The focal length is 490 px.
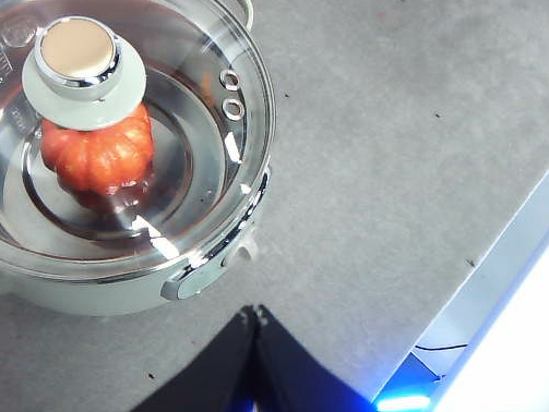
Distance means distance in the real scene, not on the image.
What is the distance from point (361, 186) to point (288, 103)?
115 millimetres

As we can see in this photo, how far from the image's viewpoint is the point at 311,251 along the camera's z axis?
18.47 inches

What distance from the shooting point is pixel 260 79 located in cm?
36.7

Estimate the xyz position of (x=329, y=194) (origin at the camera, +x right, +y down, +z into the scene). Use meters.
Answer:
(0.054, -0.011, 0.493)

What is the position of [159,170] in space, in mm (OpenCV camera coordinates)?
(-102, -32, 439)

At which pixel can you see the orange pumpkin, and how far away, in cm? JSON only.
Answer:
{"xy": [99, 155], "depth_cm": 32.5}

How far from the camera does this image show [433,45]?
0.581 metres

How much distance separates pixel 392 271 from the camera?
1.567ft

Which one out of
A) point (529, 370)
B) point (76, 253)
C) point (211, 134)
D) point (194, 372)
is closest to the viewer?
point (194, 372)

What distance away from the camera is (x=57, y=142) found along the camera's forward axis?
0.316 meters

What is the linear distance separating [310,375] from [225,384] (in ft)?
0.052

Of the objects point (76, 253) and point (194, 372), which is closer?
point (194, 372)

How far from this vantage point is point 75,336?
0.404 metres

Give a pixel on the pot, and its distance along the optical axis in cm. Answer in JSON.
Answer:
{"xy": [213, 270], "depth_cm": 36.4}

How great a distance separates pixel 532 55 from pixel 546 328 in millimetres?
321

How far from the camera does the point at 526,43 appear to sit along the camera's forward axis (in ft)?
1.994

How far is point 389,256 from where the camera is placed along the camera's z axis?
482mm

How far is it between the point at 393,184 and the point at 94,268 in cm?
32.1

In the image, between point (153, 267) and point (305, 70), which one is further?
point (305, 70)
